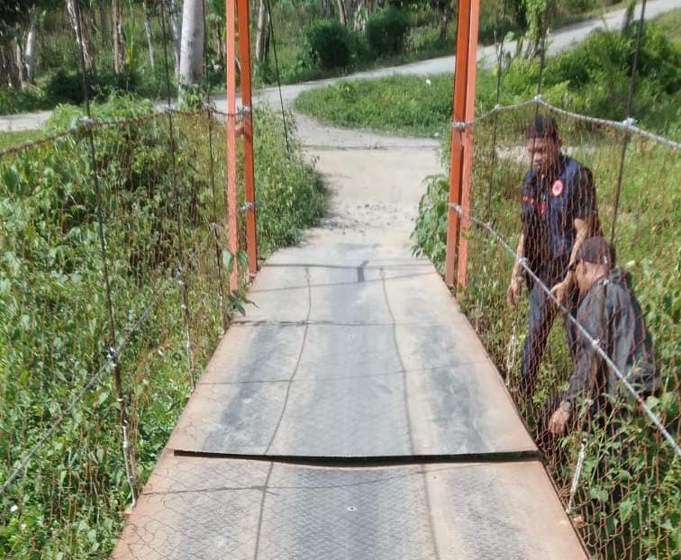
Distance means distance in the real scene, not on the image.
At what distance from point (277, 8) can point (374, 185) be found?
21.7 metres

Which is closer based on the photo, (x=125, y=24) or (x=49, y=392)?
(x=49, y=392)

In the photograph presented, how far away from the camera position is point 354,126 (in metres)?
13.4

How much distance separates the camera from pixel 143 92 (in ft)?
58.0

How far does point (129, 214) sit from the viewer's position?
4.85m

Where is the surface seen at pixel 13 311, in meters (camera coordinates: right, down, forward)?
(-1.55, 0.15, 3.39)

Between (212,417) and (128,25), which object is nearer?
(212,417)

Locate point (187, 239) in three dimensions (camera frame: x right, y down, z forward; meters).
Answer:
(-1.00, -0.27, 4.70)

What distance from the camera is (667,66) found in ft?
45.2

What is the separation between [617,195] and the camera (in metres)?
2.18

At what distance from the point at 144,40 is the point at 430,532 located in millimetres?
25395

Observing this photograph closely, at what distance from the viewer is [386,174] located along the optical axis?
31.9 feet

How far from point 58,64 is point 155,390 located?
22441 millimetres

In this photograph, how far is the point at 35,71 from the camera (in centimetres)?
2319

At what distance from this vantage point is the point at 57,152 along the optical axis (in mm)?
5086

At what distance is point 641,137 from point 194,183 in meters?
3.21

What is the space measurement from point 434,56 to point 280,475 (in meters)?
21.6

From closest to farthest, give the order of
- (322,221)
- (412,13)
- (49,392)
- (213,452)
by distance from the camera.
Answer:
(213,452), (49,392), (322,221), (412,13)

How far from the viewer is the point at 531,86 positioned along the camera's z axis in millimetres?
11102

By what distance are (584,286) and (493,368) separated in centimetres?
84

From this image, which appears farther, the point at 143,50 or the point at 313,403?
the point at 143,50

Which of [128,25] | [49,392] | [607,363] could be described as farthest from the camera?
[128,25]

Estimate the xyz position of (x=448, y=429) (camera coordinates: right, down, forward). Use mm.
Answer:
(458, 635, 3053)
